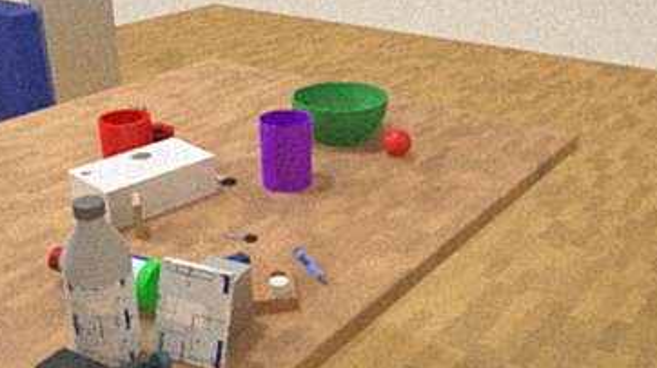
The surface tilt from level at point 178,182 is 90°.
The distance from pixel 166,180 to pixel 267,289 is 293 mm.
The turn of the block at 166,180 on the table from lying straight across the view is 46°.
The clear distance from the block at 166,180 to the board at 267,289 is 225 mm.
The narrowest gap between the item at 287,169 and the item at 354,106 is 90 mm.
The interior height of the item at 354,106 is 74 mm.
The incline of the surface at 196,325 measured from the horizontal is 72°.
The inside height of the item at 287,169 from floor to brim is 106 mm.
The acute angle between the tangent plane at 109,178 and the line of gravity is 90°.
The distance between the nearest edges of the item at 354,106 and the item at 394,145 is 31 mm.
